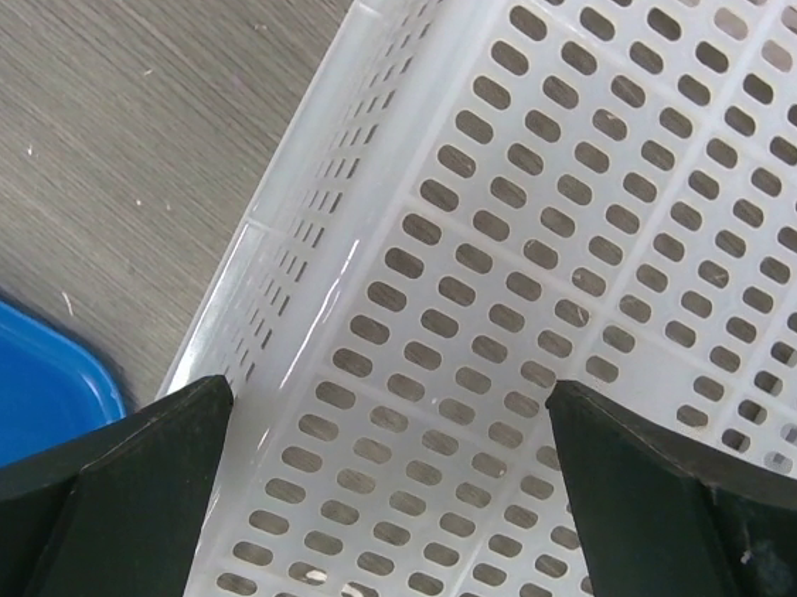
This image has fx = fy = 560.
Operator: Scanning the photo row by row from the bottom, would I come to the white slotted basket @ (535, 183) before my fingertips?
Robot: no
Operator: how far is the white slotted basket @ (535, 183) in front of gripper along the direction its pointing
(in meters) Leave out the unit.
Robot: 0.028
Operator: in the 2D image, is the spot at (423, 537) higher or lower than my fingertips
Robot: lower
